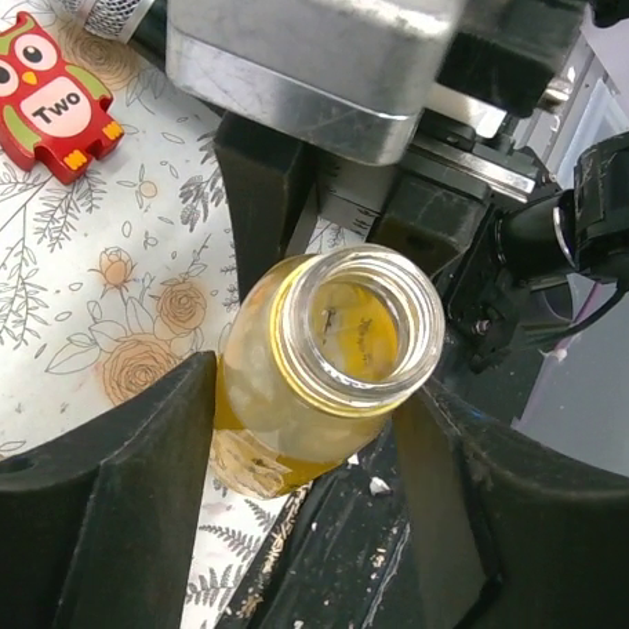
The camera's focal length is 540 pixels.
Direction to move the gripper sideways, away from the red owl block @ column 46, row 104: right.
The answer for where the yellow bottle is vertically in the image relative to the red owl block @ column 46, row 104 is down.
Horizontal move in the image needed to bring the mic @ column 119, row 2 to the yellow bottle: right.
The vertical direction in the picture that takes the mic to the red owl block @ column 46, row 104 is down.
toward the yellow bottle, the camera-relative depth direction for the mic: closer
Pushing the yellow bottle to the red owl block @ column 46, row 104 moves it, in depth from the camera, farther
